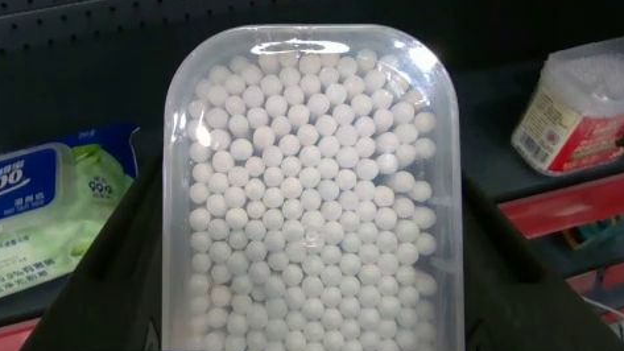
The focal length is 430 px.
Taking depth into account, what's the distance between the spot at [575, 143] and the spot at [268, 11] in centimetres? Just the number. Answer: 32.2
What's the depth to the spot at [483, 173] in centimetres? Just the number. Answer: 38.0
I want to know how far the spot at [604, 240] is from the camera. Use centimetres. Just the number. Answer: 83.0
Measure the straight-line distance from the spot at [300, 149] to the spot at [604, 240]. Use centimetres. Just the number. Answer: 88.9
